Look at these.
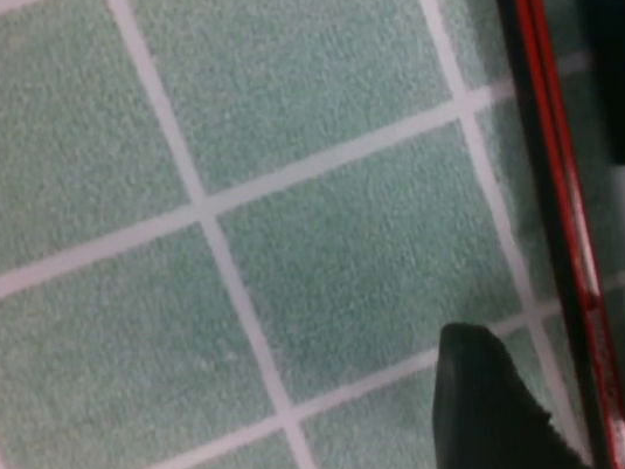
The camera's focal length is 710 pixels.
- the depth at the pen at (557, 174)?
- As far as I can tell, the pen at (557, 174) is 117 millimeters from the camera.
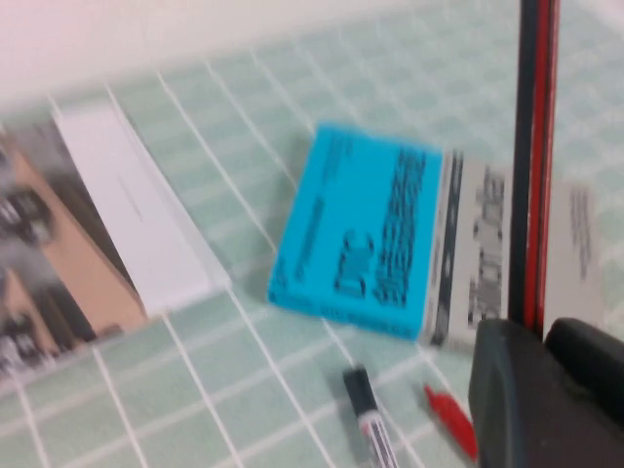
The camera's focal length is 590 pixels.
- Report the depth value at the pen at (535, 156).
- From the lens, the pen at (535, 156) is about 107 millimeters away.
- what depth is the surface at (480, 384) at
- From the lens, the surface at (480, 384) is about 112 millimeters away.
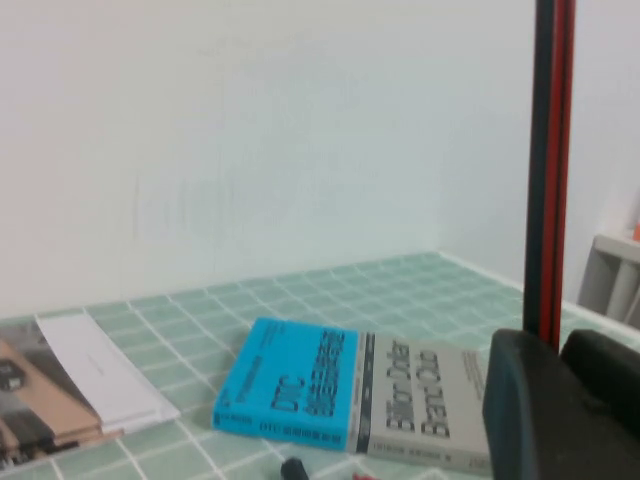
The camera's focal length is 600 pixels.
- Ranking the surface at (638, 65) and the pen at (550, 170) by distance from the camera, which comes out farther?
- Ranking the surface at (638, 65) and the pen at (550, 170) by depth, the farther comes out as the surface at (638, 65).
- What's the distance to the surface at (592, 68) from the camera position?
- From the viewpoint of this photo, the surface at (592, 68) is 975 millimeters away.
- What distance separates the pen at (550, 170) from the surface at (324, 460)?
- Straight-line distance, the pen at (550, 170) to the surface at (324, 460): 385 millimeters.
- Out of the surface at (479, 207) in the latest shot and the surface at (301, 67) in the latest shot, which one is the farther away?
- Of the surface at (479, 207) in the latest shot and the surface at (301, 67) in the latest shot, the more distant from the viewpoint is the surface at (479, 207) in the latest shot.
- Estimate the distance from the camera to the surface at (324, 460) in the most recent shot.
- The distance from the camera to the surface at (324, 460) in the most recent shot comes out to 449 millimeters.
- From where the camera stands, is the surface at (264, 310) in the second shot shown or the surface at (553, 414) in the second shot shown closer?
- In the depth comparison of the surface at (264, 310) in the second shot shown and the surface at (553, 414) in the second shot shown, the closer one is the surface at (553, 414) in the second shot shown.
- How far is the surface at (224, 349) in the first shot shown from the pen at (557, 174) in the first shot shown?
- Taking depth into account, the surface at (224, 349) in the first shot shown and the pen at (557, 174) in the first shot shown are 61 millimeters apart.
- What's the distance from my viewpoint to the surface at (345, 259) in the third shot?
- The camera sees the surface at (345, 259) in the third shot at a depth of 852 millimeters.
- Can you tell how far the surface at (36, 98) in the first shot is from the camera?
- The surface at (36, 98) in the first shot appears at a camera distance of 104 millimeters.
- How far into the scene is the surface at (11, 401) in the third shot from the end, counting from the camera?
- The surface at (11, 401) in the third shot from the end has a depth from the camera of 109 millimeters.
